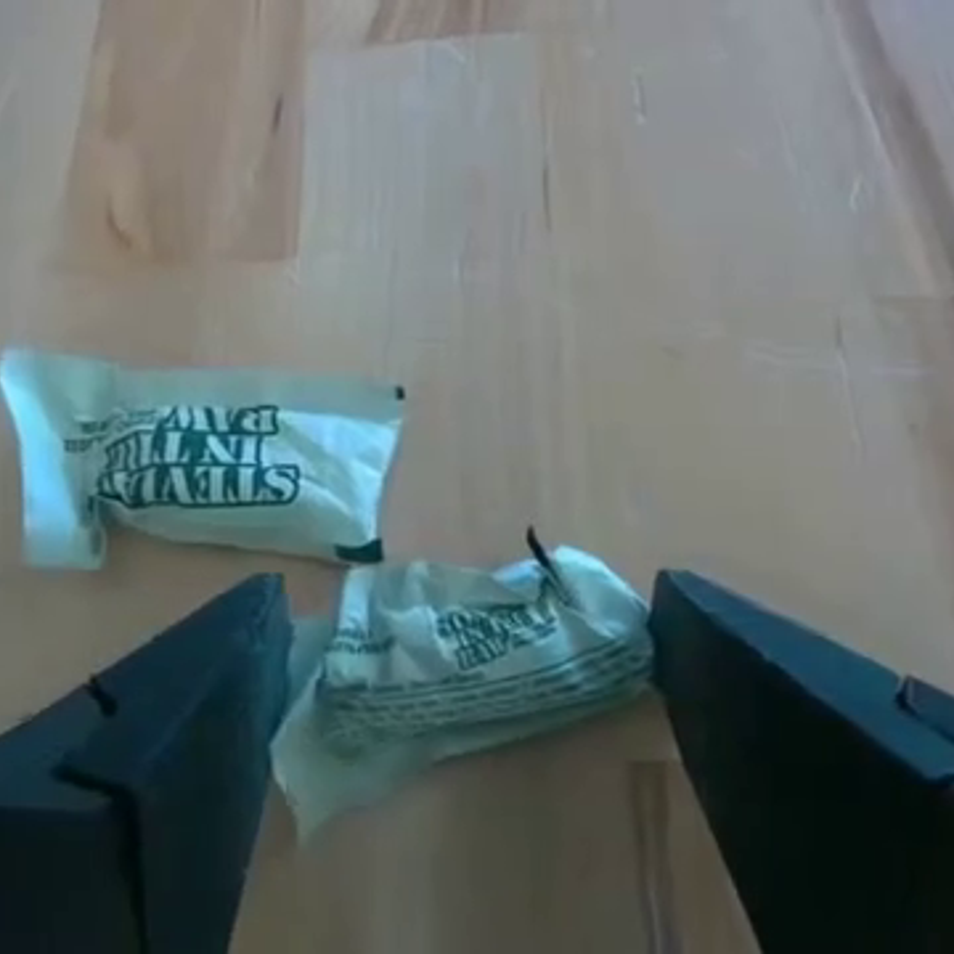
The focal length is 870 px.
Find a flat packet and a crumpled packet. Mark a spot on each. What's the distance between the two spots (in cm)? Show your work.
Flat packet: pixel (202, 457), depth ≈ 11.5 cm
Crumpled packet: pixel (467, 650), depth ≈ 10.2 cm
Gap in the image plane ≈ 4.1 cm
Depth gap = 11.5 - 10.2 = 1.3 cm
Straight-line distance = √(gap in the image plane² + depth gap²) = √(4.1² + 1.3²) = 4.3 cm
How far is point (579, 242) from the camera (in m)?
0.133
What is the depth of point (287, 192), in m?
0.144
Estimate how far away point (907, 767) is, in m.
0.062
